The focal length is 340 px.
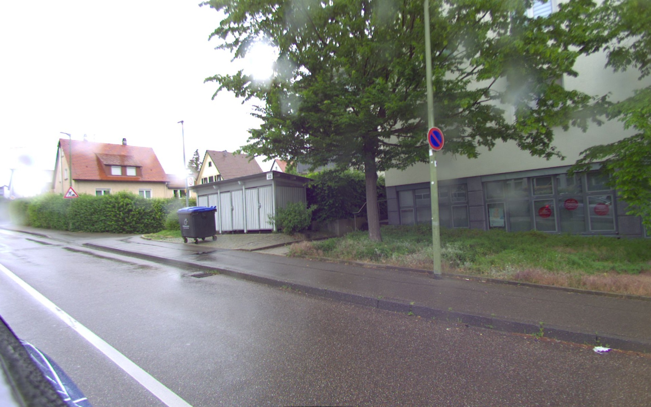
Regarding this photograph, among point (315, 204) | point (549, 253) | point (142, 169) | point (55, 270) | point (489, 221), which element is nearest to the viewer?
point (549, 253)

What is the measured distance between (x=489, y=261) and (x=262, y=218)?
28.0 feet

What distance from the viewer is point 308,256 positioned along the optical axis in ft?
27.6

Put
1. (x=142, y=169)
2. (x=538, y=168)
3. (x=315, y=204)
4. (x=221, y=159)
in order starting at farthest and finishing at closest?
1. (x=221, y=159)
2. (x=142, y=169)
3. (x=315, y=204)
4. (x=538, y=168)

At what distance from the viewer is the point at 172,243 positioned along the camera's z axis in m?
13.4

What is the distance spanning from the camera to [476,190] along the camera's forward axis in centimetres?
1142

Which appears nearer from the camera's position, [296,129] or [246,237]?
[296,129]

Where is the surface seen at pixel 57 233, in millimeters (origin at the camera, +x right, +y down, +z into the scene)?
(-17126, 1964, 22019)

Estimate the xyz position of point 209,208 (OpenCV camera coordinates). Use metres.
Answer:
(-4.11, 0.22, 12.55)

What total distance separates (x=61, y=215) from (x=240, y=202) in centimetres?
1560

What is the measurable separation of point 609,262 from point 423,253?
10.8 feet

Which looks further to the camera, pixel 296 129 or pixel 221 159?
pixel 221 159

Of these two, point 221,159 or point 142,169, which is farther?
point 221,159

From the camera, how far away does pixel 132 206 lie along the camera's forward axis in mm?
21410

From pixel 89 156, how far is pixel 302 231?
39.7 m

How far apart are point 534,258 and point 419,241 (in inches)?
126

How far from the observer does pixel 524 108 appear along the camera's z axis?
20.3 feet

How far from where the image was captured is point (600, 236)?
8587 mm

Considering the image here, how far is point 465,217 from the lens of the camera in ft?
39.3

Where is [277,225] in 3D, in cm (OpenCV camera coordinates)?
(-155, 81, 1230)

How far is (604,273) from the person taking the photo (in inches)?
210

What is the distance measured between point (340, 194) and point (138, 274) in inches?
618

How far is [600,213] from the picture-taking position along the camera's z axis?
9.56 meters
